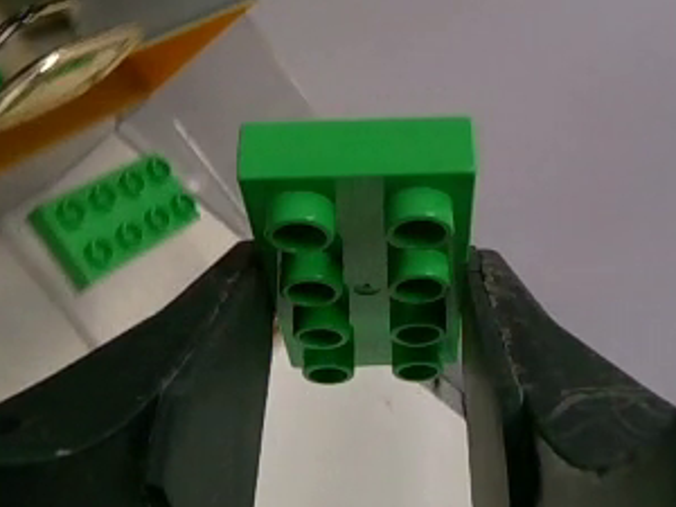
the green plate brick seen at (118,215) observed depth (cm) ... 31.3
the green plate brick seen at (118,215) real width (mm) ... 31
